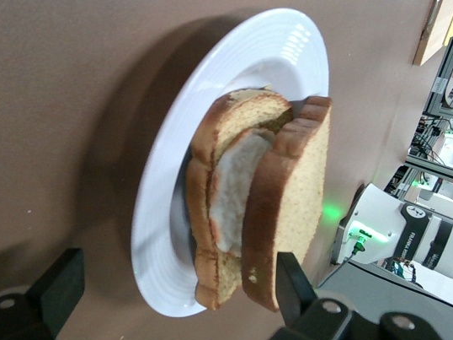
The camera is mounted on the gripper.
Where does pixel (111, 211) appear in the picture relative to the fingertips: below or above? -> above
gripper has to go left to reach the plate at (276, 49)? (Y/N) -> N
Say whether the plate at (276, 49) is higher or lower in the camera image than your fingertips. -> higher
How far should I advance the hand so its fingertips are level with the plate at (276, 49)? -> 4.7cm
